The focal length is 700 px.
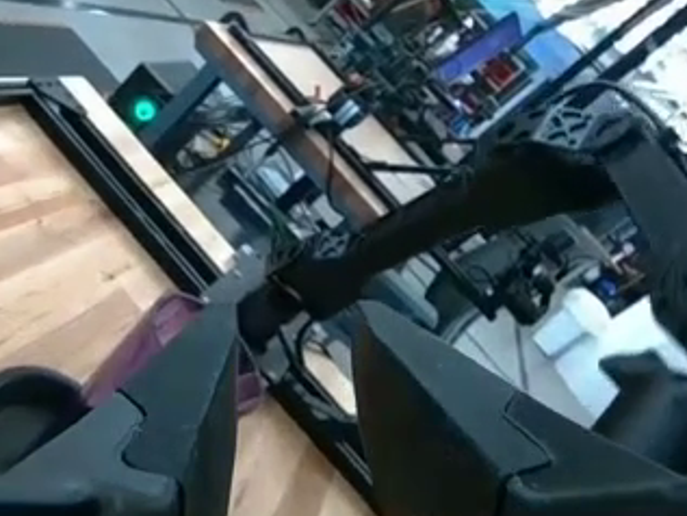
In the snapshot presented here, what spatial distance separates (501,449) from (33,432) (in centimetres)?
49.5

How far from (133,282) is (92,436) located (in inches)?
26.67

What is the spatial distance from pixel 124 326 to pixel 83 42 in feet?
9.912

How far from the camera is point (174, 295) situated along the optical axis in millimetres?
439

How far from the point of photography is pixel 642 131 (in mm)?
491

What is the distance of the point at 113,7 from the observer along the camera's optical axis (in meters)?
3.810

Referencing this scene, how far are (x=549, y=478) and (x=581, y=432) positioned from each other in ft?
0.036

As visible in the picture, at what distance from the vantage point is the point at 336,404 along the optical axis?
833 millimetres

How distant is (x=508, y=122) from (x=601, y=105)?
73 mm

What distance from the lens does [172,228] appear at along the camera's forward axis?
0.817m

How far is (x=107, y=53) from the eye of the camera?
336.3 cm

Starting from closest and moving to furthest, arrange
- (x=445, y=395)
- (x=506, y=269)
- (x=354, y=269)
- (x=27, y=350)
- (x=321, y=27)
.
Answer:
1. (x=445, y=395)
2. (x=27, y=350)
3. (x=354, y=269)
4. (x=506, y=269)
5. (x=321, y=27)

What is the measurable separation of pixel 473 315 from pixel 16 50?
2.040 m

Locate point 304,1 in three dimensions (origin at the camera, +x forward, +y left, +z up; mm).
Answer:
(5250, 302, 1957)

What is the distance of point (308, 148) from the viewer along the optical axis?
1.752 metres

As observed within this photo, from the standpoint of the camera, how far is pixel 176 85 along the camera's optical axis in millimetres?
2217

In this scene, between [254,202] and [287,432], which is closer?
[287,432]

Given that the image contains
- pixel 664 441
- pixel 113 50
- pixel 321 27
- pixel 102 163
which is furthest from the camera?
pixel 321 27

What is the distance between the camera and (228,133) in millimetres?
2725

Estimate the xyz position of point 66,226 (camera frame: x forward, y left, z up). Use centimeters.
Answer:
(67.6, 28.0, 3.1)

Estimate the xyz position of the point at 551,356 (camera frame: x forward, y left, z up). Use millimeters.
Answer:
(5668, -1545, -737)

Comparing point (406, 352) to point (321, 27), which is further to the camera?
point (321, 27)

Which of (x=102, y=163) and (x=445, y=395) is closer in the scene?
(x=445, y=395)
